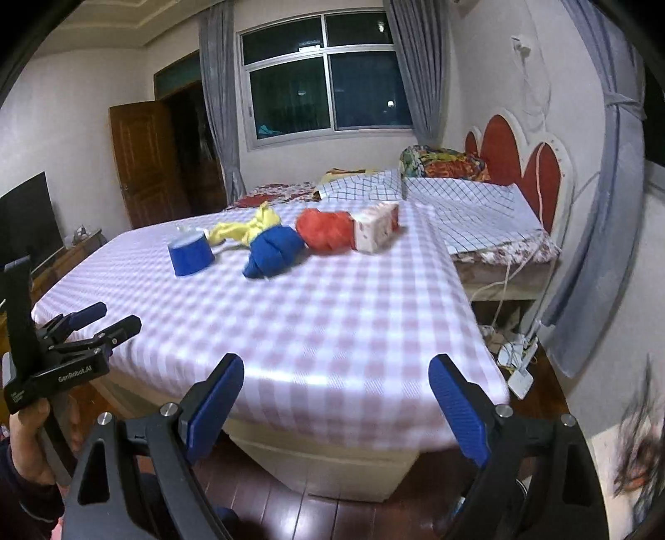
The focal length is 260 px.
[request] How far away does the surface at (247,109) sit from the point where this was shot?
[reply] 191 centimeters
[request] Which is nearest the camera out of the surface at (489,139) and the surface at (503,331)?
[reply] The surface at (503,331)
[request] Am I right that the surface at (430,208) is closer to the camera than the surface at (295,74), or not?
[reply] Yes
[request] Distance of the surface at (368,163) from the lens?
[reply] 213 centimeters
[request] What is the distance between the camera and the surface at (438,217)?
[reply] 111 centimeters
